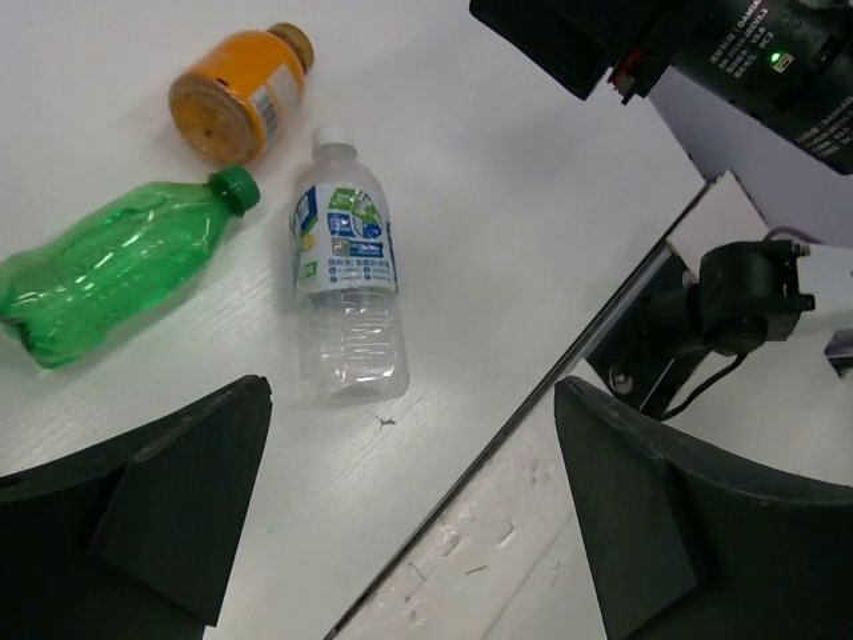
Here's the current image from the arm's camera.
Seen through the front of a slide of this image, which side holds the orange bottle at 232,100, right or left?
left
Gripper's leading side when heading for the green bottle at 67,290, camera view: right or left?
left
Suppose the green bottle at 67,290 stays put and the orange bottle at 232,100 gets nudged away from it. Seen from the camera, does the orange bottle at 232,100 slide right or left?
right
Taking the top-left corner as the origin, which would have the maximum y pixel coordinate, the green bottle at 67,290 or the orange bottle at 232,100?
the green bottle
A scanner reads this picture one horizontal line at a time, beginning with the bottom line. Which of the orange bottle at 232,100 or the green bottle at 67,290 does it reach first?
the green bottle
